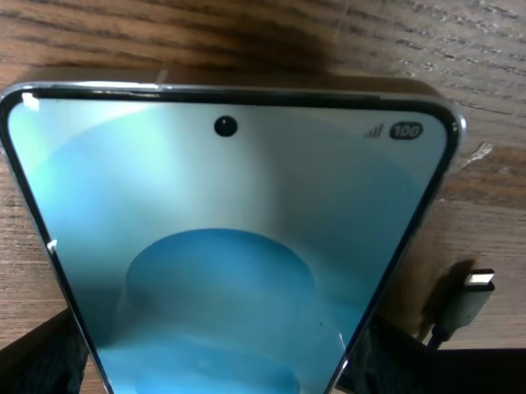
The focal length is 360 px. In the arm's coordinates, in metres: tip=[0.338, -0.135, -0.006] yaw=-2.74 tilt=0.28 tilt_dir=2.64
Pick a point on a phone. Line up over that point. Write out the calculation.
Phone: pixel (228, 192)
Going straight down, the gripper lands at: (219, 323)
Offset right in the picture: about 0.000 m
Offset up in the picture: about 0.050 m
Picture right, in the arm's axes = (cos(yaw), sin(yaw)) = (cos(-2.74), sin(-2.74)) = (-0.920, -0.391)
Picture up, in the arm's axes = (-sin(yaw), cos(yaw)) = (0.391, -0.920)
Move = offset right * picture right + offset up * picture up = 0.000 * (-0.920, -0.391) + 0.050 * (0.391, -0.920) = (0.020, -0.046) m
New position = tip + move = (0.338, -0.135) + (0.020, -0.046) = (0.358, -0.181) m
Distance to move = sqrt(0.020^2 + (-0.046)^2) = 0.050 m
Lined up before moving (within 0.02 m)? 0.050 >= 0.02, so no
